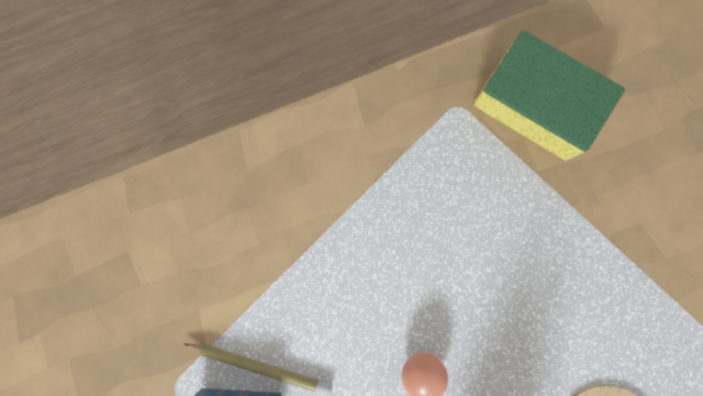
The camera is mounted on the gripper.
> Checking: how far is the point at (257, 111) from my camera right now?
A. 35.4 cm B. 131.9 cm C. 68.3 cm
B.
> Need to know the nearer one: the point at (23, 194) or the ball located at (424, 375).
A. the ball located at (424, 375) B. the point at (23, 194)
A.
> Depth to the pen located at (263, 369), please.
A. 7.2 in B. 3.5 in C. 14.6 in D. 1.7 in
C.
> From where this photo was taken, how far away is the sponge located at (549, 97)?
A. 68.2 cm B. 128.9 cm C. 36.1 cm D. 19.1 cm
C.
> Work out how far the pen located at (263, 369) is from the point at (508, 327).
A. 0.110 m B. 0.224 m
B.
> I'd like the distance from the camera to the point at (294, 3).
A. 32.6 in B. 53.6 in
B.
